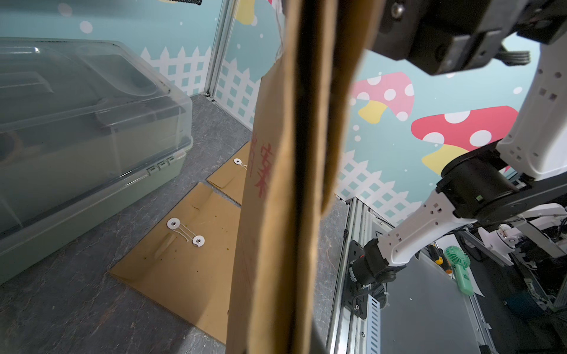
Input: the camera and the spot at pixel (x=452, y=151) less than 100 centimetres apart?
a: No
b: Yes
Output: b
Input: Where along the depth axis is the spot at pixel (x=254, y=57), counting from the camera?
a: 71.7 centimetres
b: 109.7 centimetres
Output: a
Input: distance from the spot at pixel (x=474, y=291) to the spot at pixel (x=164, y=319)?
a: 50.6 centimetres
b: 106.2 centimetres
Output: b
